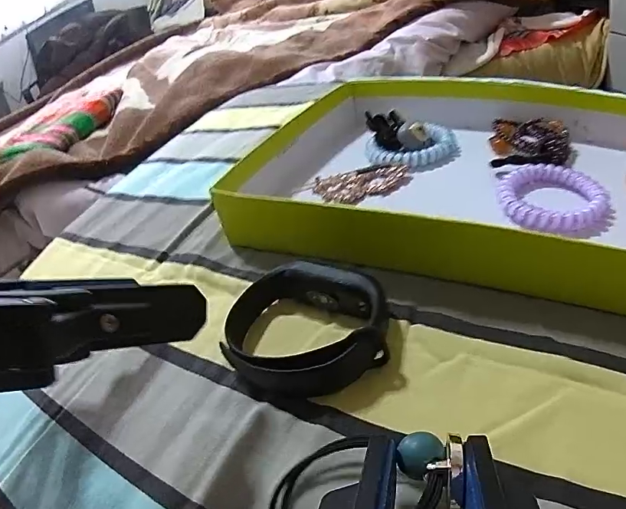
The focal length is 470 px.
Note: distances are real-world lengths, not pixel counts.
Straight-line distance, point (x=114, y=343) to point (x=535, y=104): 25.4 cm.
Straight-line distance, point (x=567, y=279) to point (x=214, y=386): 13.7 cm.
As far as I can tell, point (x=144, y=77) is 103.8 cm from the camera.
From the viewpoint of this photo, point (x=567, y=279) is 14.8 cm away.
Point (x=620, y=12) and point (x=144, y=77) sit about 105.4 cm from each other.
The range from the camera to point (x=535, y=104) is 25.3 cm.
